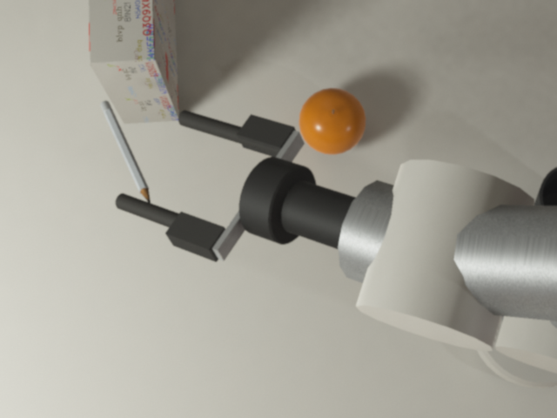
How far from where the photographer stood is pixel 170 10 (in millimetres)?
1227

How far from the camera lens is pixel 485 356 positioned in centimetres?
117.4

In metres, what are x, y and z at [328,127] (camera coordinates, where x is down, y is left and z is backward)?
(-0.084, -0.052, -1.189)

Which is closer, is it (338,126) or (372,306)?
(372,306)

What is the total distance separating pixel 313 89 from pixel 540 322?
39.2 centimetres

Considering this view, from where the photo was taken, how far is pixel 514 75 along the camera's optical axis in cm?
126.1

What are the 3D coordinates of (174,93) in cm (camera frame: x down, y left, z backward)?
(-12.2, 11.0, -122.2)

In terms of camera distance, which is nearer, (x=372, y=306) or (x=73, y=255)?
(x=372, y=306)

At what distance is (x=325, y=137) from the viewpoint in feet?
3.915

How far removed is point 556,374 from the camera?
1163mm

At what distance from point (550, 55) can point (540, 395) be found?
37.0cm

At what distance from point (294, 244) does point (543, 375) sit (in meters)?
0.290

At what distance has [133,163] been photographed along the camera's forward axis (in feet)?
3.340

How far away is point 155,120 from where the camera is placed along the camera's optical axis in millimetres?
1253

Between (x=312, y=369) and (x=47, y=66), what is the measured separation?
44.2 cm

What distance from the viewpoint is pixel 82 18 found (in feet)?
4.212

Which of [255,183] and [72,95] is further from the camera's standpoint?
[72,95]

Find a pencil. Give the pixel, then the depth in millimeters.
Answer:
(125, 150), 1031 millimeters
